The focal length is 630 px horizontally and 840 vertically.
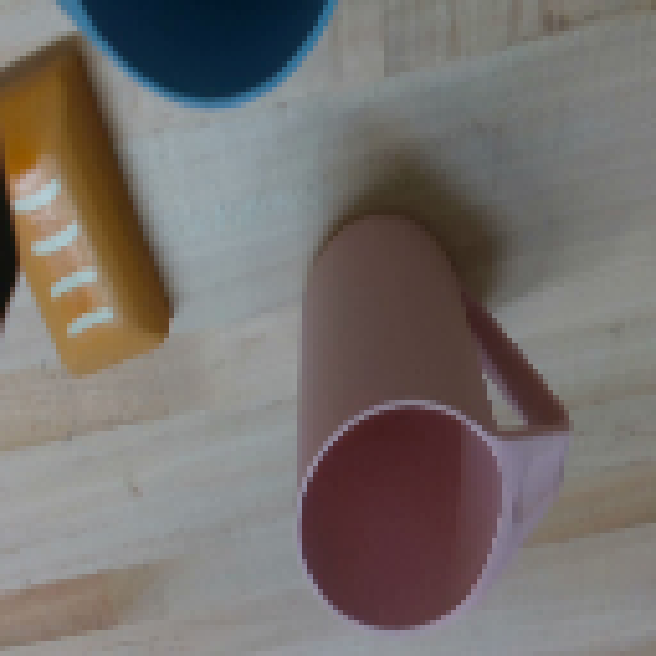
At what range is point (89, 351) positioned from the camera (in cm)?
26.5

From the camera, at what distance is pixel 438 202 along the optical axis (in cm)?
27.5

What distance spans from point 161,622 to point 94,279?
7.05 inches

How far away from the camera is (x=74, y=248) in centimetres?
24.6

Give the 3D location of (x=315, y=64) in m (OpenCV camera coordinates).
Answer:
(-0.005, -0.077, 0.250)

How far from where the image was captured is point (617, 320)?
11.78 inches

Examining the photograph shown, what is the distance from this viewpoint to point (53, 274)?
0.819 ft

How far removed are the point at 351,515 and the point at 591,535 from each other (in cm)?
17.1

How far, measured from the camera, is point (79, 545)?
33.9 cm

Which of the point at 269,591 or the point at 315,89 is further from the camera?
the point at 269,591

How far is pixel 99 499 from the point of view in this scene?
32.7 centimetres

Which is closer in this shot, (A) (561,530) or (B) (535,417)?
(B) (535,417)

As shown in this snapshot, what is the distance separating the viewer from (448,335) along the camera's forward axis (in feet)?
0.72

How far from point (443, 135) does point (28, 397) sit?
8.30 inches

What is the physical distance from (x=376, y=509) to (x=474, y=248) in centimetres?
9.7

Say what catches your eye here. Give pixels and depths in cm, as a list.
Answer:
- pink cup (407, 433): 28.3 cm
- small orange block (79, 212): 24.3 cm

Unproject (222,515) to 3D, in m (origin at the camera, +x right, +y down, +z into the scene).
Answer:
(-0.056, 0.074, 0.334)

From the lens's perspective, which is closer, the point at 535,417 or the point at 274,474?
the point at 535,417
